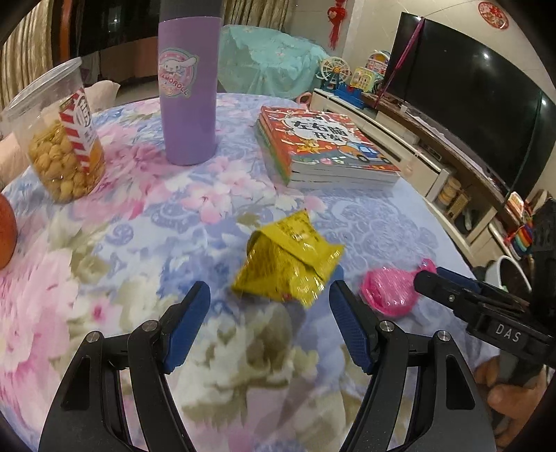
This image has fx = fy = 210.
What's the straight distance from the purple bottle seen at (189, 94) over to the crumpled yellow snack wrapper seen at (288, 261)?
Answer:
17.4 cm
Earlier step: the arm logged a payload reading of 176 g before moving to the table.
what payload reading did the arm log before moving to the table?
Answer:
176 g
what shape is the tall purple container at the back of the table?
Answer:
It's a tall, upright cylinder.
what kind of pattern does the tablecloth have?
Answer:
It has a floral print with flowers and leaves.
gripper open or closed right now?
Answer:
it's open
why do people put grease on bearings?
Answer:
Grease cuts friction and wear between the moving parts.
